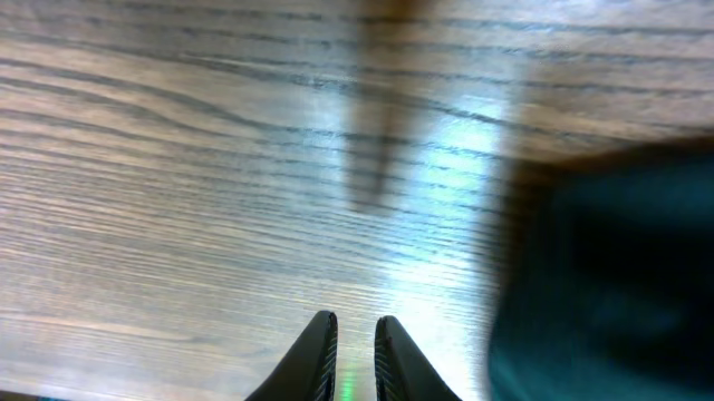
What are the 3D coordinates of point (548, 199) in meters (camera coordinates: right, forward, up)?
(0.048, 0.090, 0.000)

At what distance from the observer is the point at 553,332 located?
0.12 metres

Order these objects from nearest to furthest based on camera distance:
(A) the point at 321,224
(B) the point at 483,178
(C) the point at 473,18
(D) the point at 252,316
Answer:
(C) the point at 473,18 < (B) the point at 483,178 < (A) the point at 321,224 < (D) the point at 252,316

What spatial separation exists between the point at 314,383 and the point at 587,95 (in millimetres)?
73

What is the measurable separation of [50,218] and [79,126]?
0.183ft

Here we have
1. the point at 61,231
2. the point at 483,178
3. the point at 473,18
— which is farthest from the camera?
the point at 61,231

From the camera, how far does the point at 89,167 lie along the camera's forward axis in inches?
4.05

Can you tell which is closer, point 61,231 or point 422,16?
point 422,16

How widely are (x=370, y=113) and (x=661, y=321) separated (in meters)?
0.10

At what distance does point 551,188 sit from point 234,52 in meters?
0.08

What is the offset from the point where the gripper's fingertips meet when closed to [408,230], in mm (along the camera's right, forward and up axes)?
(16, 10, 25)

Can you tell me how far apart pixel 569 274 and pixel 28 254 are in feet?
0.66

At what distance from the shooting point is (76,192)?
0.368 feet

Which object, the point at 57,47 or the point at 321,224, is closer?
the point at 57,47

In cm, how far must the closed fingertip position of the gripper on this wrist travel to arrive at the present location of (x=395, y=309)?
5.1

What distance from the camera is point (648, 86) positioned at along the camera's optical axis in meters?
0.07

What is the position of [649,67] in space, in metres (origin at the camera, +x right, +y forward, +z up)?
(0.052, 0.064, 0.024)

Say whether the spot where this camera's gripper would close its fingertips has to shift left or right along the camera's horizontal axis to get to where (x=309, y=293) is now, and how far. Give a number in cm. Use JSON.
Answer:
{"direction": "left", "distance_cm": 1.8}

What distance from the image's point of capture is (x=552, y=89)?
0.228 ft

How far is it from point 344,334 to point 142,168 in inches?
4.39

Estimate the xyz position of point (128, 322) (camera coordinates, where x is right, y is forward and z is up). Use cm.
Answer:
(-12.2, 19.1, -6.4)

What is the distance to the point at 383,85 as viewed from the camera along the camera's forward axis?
7.3cm

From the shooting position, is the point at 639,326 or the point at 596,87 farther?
the point at 639,326

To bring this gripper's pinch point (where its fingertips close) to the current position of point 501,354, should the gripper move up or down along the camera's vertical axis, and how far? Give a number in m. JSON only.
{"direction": "down", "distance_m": 0.030}

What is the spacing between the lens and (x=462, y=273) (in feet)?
0.39

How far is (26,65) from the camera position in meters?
0.08

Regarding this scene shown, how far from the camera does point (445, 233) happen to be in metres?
0.10
